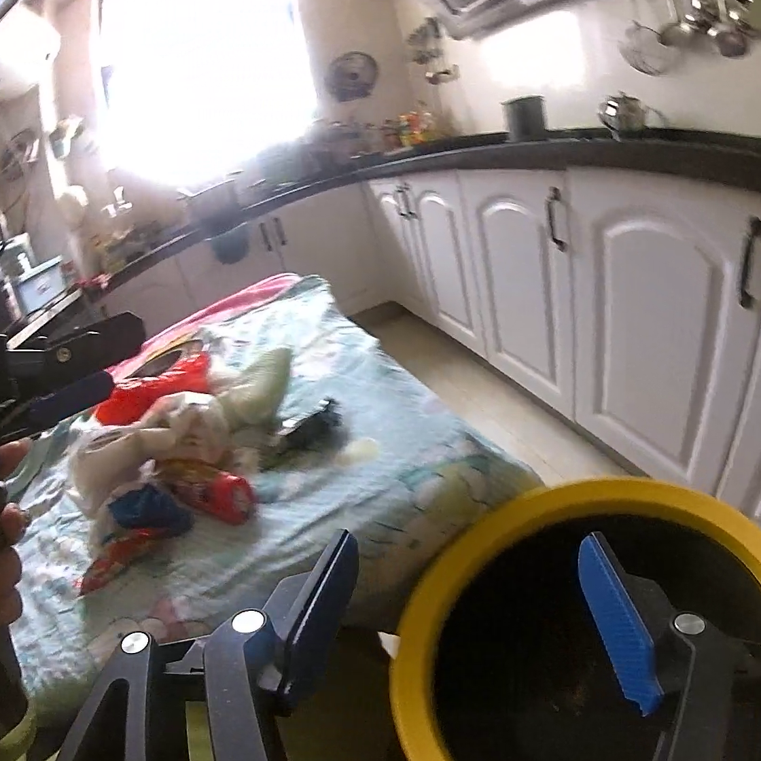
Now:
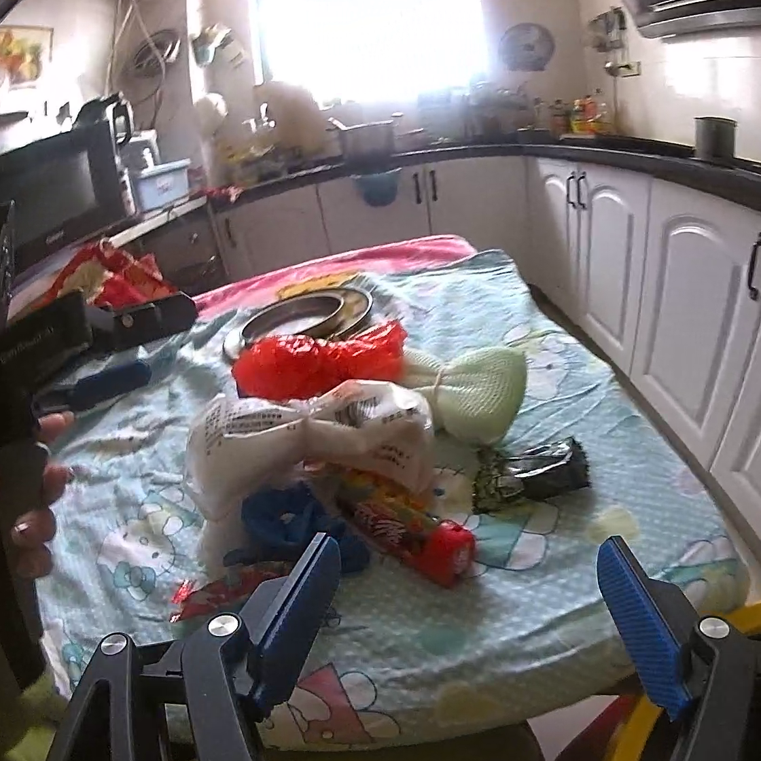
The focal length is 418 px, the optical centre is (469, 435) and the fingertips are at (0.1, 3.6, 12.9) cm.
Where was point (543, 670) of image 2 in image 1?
[297, 565]
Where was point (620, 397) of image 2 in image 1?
[380, 360]
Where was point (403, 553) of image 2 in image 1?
[206, 506]
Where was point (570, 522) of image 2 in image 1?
[326, 458]
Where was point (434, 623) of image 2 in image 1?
[229, 549]
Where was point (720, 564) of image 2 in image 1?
[460, 461]
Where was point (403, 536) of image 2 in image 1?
[202, 493]
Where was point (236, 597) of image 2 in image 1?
[110, 567]
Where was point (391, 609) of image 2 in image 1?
[202, 549]
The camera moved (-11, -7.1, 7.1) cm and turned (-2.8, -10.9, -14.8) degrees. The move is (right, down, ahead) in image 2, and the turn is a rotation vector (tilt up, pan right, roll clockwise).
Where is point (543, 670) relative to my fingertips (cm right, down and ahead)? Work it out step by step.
In image 1: (297, 565)
Lens distortion: too large to triangulate
Depth ≈ 18.0 cm
Right of the camera ≈ 3.7 cm
Down from the camera ≈ 11.6 cm
From the fingertips = (right, down, depth) - fingertips = (3.7, 11.6, 18.0) - (0.1, 3.6, 12.9) = (3.6, 8.0, 5.1) cm
Between the fingers? no
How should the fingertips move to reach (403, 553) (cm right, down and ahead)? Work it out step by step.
In image 1: (206, 506)
Lens distortion: large, but it mostly cancels out here
Corrected for the turn = (206, 506) rotated by (2.8, 10.9, 14.8) degrees = (300, 427)
Disparity in y = 427 - 553 = -126 px
Pixels from centre = 427 - 435 = -8 px
Depth = (focal length * move down - pixels from centre * move ahead) / disparity = (418 * (-7.1) - (-8) * 7.1) / (-126) = (-2967.8 - (-56.8)) / (-126) = -2911 / (-126) = 23.1 cm
Right of the camera ≈ -3.7 cm
Down from the camera ≈ 6.8 cm
From the fingertips = (right, down, depth) - fingertips = (-3.7, 6.8, 23.1) - (0.1, 3.6, 12.9) = (-3.8, 3.2, 10.2) cm
Between the fingers? no
